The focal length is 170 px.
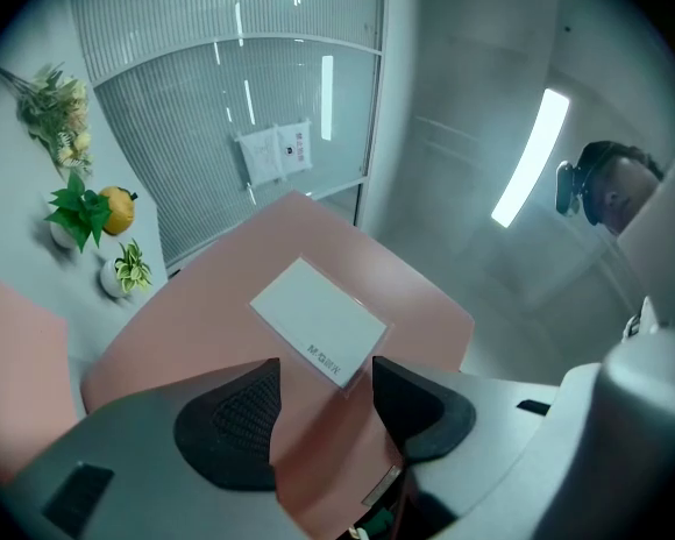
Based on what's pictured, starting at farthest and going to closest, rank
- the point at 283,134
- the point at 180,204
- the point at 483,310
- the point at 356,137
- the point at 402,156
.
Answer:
the point at 483,310 → the point at 402,156 → the point at 356,137 → the point at 283,134 → the point at 180,204

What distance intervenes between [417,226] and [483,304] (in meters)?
1.551

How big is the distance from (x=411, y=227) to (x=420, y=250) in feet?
1.369

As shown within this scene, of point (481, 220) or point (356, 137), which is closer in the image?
point (356, 137)

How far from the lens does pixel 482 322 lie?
1.973m

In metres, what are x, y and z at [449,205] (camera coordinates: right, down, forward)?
(1.464, -0.841, 2.023)

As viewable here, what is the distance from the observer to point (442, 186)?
1921 mm

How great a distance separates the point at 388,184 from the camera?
79.11 inches

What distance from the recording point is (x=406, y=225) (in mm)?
2813

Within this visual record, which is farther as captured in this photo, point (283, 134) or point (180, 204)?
point (283, 134)

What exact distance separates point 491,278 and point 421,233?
1.274 m

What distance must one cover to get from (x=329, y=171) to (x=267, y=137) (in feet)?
2.037

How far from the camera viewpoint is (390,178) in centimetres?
196.7

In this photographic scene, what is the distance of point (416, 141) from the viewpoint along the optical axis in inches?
67.43

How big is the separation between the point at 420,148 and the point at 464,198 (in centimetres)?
79.2

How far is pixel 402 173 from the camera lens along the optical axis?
2044mm

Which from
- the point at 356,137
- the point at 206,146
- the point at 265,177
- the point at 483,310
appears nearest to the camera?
the point at 206,146

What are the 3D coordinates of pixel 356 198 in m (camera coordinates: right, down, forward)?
(0.222, -0.814, 1.919)

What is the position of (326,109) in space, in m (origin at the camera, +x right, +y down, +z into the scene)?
(-0.061, -1.095, 0.961)

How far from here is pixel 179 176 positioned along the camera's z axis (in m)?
0.668

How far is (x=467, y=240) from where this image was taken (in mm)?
2133

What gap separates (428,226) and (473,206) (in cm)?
76.2

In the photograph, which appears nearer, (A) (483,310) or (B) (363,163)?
(B) (363,163)
